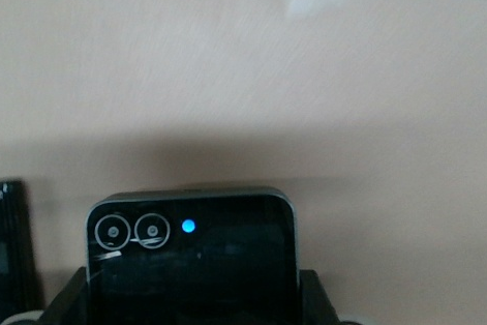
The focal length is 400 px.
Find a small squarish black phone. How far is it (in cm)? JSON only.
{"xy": [192, 269], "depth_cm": 13.3}
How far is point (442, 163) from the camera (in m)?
0.167
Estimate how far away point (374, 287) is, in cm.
17.1
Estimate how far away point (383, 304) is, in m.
0.172
